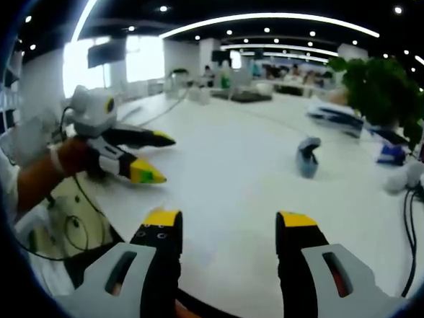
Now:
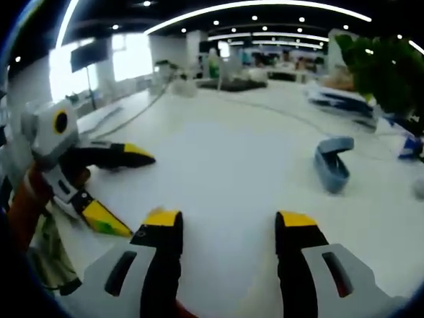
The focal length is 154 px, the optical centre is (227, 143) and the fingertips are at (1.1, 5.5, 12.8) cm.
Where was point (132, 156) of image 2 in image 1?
[159, 139]
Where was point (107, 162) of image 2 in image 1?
[138, 142]
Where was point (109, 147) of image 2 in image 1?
[141, 131]
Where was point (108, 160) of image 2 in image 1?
[139, 141]
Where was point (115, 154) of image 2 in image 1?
[145, 137]
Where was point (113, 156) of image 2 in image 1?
[143, 139]
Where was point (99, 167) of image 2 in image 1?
[128, 147]
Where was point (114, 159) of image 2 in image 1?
[144, 141]
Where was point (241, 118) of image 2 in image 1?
[246, 125]
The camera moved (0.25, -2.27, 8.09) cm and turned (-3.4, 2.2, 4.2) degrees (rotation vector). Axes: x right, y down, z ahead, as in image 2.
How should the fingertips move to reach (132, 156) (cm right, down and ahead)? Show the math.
Match in image 1: (159, 139)
Lens distortion: too large to triangulate
Depth ≈ 18.1 cm
Right of the camera ≈ -13.0 cm
Down from the camera ≈ 1.8 cm
From the fingertips = (right, down, depth) - fingertips = (-13.0, 1.8, 18.1) - (1.1, 5.5, 12.8) = (-14.1, -3.7, 5.3) cm
Would the fingertips close on that exact spot? no
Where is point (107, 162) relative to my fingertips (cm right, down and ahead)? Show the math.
Match in image 1: (138, 142)
Lens distortion: too large to triangulate
Depth ≈ 16.8 cm
Right of the camera ≈ -17.0 cm
Down from the camera ≈ 2.7 cm
From the fingertips = (right, down, depth) - fingertips = (-17.0, 2.7, 16.8) - (1.1, 5.5, 12.8) = (-18.1, -2.8, 4.0) cm
Would the fingertips close on that exact spot? no
